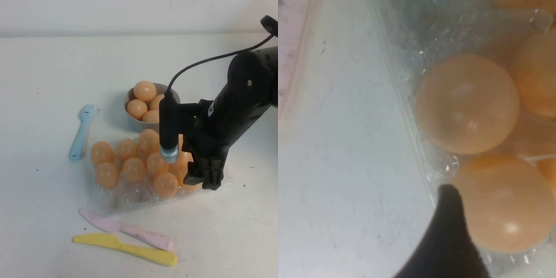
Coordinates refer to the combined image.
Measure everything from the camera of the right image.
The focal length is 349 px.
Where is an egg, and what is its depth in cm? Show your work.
Pixel: (507, 202)
Edges: (489, 154), (525, 251)
Span in the image = √((525 − 489)² + (251 − 154)²) = 103 px
True span ≈ 4.4 cm
Depth = focal length × true span / span in the image = 349 × 4.4 / 103 = 14.9 cm
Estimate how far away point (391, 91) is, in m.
0.18
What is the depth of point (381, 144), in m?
0.18
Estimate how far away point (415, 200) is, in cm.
18.9
